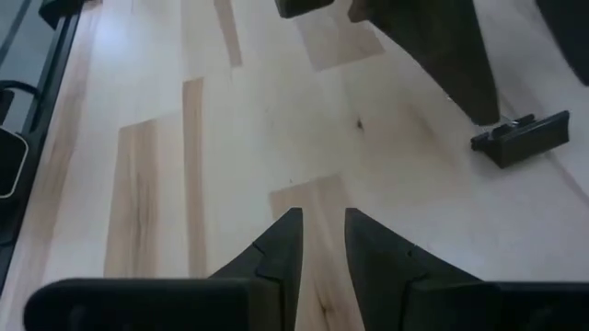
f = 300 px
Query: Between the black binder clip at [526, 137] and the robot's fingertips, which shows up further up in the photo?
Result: the black binder clip at [526, 137]
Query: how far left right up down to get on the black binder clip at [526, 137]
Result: 9.4 cm to the right and 2.1 cm up
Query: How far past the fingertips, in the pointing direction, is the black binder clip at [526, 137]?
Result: approx. 3.3 cm
